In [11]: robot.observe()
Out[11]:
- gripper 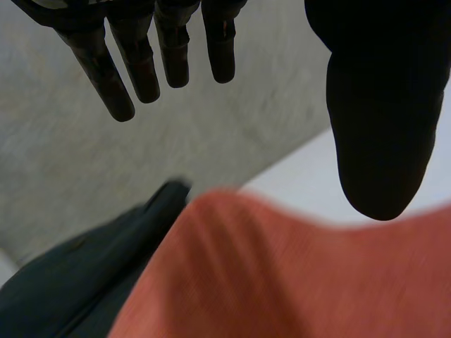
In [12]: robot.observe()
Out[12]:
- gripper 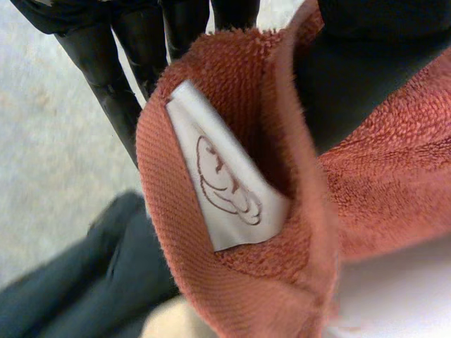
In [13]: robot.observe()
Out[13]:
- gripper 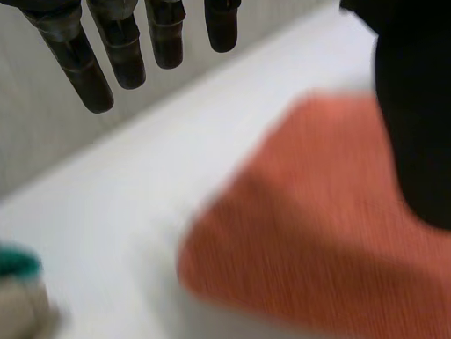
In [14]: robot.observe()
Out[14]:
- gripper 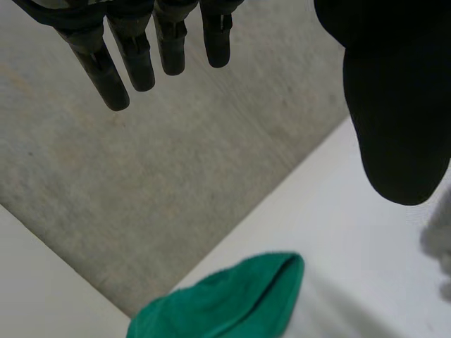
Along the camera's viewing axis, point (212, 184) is 28.0 inches out.
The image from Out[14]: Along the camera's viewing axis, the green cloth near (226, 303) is 15.9 inches out.
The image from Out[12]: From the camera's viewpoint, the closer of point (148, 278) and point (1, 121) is point (148, 278).
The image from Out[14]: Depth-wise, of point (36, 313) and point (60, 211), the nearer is point (36, 313).
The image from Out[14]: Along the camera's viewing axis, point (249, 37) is 27.7 inches out.
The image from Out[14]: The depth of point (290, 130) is 29.1 inches.
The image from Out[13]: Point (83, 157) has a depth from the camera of 24.3 inches.
